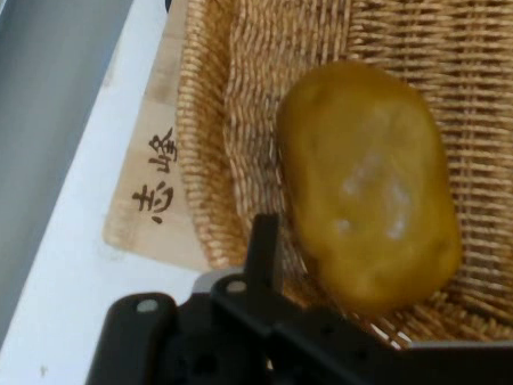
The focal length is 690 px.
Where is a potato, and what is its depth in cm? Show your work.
Position in the image: (372, 183)
Edges: (344, 61), (389, 311)
Span in pixels = sqrt((389 - 344)^2 + (311 - 61)^2) = 254 px
Actual span ≈ 9.1 cm
Depth = focal length * actual span / span in pixels = 690 * 9.1 / 254 = 24.7 cm
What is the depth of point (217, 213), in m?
0.230
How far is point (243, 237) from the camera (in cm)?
23.6
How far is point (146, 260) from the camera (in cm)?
31.2
